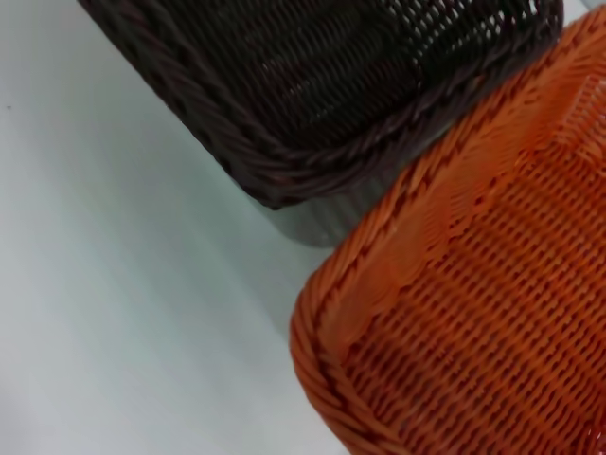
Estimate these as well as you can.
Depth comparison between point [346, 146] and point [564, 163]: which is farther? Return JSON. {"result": "point [564, 163]"}
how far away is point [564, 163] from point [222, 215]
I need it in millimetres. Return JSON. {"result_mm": 224}
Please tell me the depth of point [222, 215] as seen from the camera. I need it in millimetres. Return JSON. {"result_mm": 309}
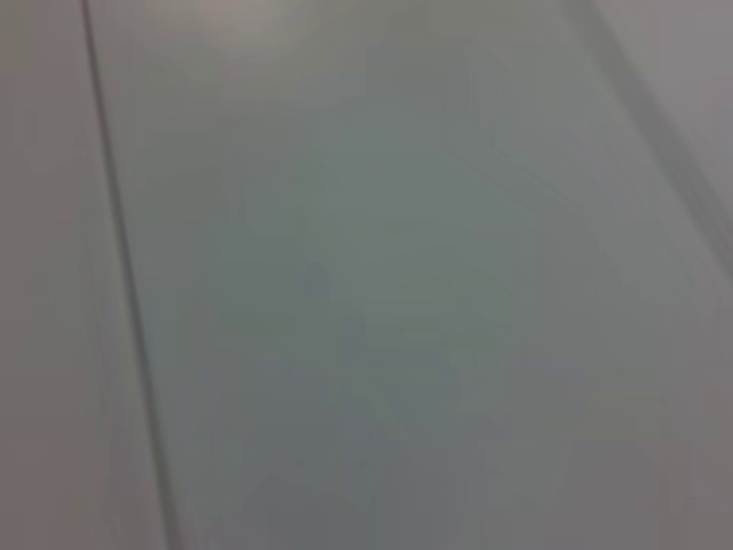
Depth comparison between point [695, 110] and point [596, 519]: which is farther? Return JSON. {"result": "point [695, 110]"}
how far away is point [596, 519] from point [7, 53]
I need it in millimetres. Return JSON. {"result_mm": 421}
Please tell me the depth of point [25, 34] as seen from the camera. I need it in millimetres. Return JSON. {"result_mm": 438}
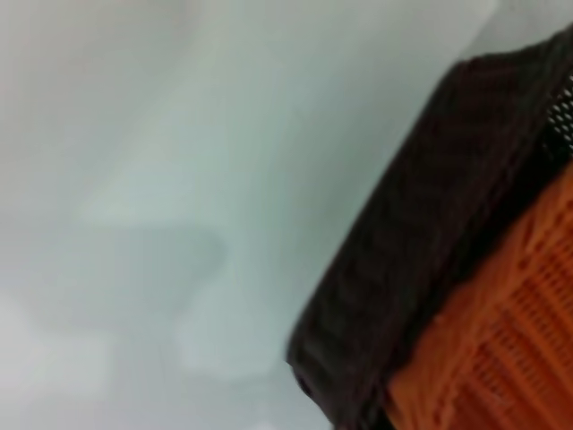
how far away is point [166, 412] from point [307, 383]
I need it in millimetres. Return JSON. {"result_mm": 79}
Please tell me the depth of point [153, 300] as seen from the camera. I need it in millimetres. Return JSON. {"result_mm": 284}
